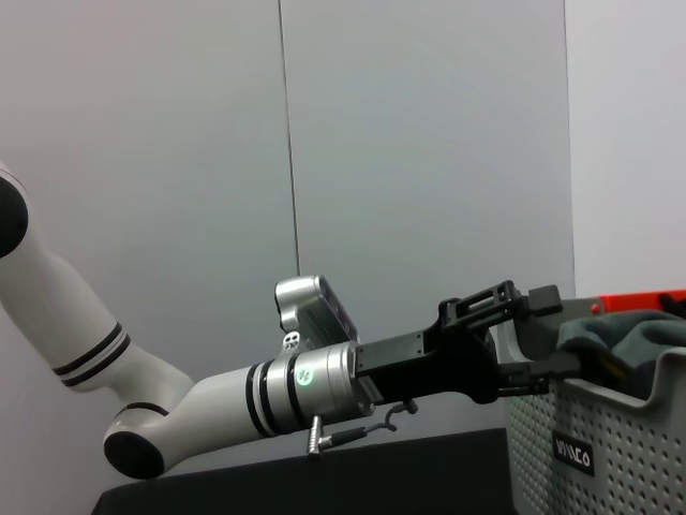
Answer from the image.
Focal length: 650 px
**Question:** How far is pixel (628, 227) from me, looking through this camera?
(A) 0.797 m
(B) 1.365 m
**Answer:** A

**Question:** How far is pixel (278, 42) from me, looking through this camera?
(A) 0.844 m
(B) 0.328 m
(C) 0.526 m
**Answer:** A

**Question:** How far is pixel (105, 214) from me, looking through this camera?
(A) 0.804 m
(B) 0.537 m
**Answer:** A

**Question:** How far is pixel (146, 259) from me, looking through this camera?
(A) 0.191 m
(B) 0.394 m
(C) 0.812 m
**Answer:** C

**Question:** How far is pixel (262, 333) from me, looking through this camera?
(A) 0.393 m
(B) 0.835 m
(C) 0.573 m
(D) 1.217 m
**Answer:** B

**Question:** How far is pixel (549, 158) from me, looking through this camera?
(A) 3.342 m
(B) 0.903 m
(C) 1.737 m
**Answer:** B

